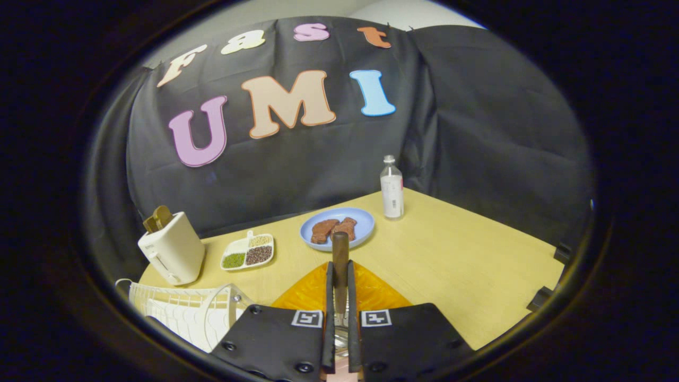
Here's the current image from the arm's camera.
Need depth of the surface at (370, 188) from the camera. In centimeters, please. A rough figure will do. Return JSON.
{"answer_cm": 85}
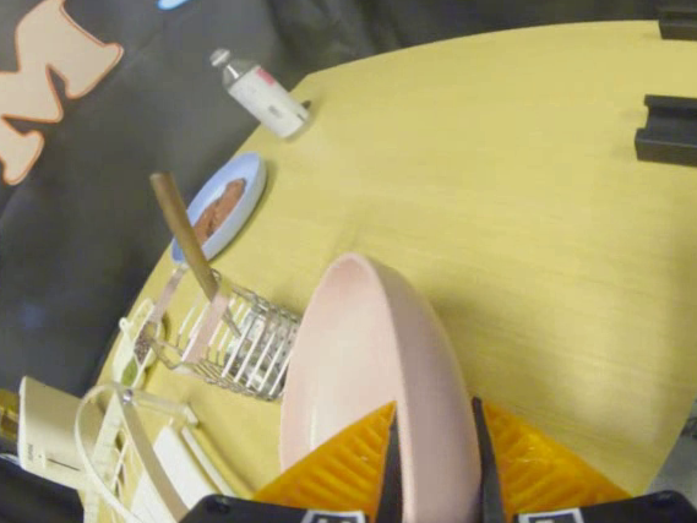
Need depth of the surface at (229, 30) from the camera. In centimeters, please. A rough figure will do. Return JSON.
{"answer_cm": 76}
